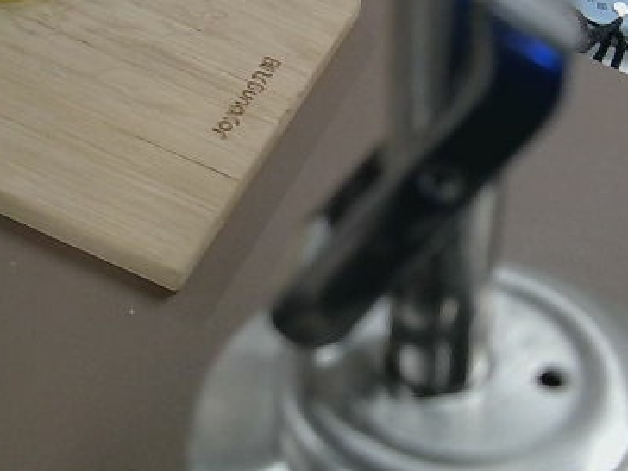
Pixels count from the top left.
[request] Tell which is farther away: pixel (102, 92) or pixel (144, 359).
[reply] pixel (102, 92)
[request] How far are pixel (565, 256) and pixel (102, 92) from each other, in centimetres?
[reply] approx. 26.2 centimeters
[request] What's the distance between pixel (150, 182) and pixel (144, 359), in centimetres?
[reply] approx. 9.0 centimeters
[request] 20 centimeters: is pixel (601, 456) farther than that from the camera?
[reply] nope
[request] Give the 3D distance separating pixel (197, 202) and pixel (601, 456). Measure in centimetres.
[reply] approx. 28.3 centimeters
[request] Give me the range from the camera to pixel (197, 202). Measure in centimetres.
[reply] approx. 39.2 centimeters
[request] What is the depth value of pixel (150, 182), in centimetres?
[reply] approx. 39.5 centimeters
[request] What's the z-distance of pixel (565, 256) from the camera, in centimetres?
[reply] approx. 42.8 centimeters
